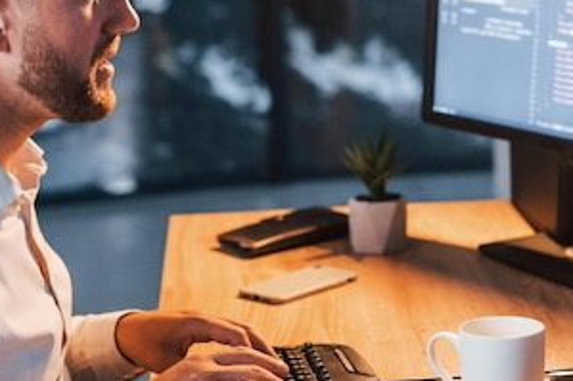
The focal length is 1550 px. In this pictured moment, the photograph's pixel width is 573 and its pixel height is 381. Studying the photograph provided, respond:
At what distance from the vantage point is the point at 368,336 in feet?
6.24

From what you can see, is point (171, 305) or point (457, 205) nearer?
point (171, 305)

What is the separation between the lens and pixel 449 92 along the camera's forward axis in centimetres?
235

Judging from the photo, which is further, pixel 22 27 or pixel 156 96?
pixel 156 96

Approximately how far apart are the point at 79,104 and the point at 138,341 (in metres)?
0.35

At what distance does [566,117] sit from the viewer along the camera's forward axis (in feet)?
7.09

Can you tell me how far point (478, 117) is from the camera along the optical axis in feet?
7.59

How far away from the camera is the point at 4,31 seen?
1618 mm

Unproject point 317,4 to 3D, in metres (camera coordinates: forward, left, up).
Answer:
(5.86, -0.12, 0.70)

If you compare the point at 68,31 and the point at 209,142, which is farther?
the point at 209,142

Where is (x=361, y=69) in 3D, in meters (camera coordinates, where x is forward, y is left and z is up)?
(5.94, -0.29, 0.46)

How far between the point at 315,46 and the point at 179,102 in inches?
22.0

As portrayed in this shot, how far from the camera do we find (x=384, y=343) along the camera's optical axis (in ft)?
6.15

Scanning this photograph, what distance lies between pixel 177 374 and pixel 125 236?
12.2 feet

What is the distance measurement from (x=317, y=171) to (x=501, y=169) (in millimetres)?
2121

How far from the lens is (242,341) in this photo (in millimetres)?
1794

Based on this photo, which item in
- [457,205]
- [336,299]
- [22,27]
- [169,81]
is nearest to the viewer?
[22,27]

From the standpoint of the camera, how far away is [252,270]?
2.23 metres

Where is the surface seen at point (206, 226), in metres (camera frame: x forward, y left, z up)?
(2.49, 0.13, -0.06)

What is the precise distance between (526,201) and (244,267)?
1.61 ft

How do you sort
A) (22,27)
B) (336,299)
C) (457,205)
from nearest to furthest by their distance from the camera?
(22,27), (336,299), (457,205)

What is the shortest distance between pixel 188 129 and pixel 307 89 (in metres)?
0.48

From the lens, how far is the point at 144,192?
19.0ft
